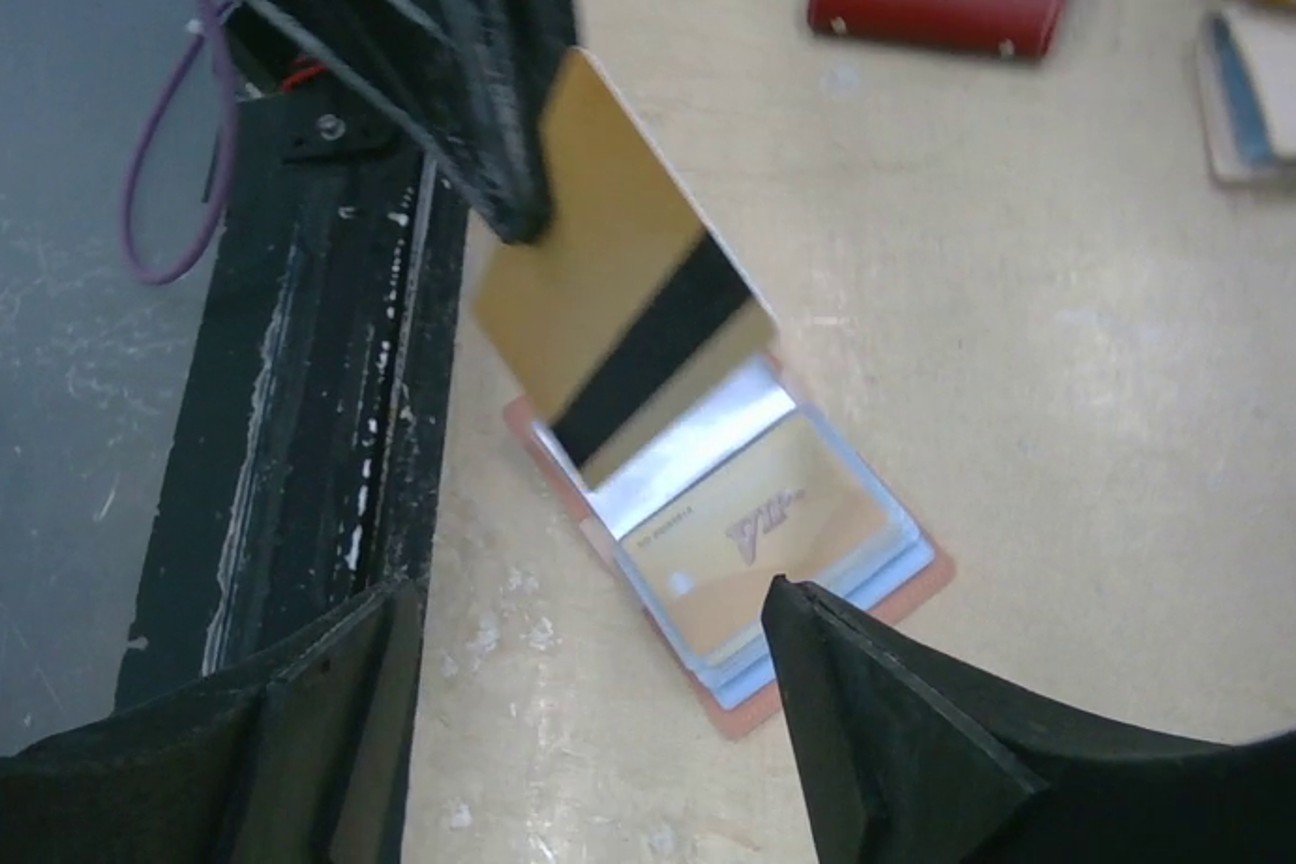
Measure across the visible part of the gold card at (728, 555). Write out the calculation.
True size ≈ 8.3 cm
Edges: (664, 605), (844, 467)
Apparent size = sqrt((844 - 664)^2 + (605 - 467)^2) = 227 px
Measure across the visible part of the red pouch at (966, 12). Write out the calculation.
True size ≈ 10.4 cm
Edges: (809, 12), (1060, 12)
Apparent size = 1060 - 809 = 251 px
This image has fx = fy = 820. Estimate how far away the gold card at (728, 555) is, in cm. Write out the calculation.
Distance from the camera = focal length * true size / apparent size = 820 * 8.3 / 227 = 30.0 cm
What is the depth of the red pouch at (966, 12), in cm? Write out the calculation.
Distance from the camera = focal length * true size / apparent size = 820 * 10.4 / 251 = 34.0 cm
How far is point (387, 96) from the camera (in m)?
0.150
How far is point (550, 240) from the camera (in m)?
0.149
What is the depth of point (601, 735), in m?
0.309
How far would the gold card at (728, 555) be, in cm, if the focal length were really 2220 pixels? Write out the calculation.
Distance from the camera = focal length * true size / apparent size = 2220 * 8.3 / 227 = 81.2 cm
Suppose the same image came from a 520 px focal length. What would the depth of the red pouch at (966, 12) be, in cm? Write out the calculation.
Distance from the camera = focal length * true size / apparent size = 520 * 10.4 / 251 = 21.5 cm
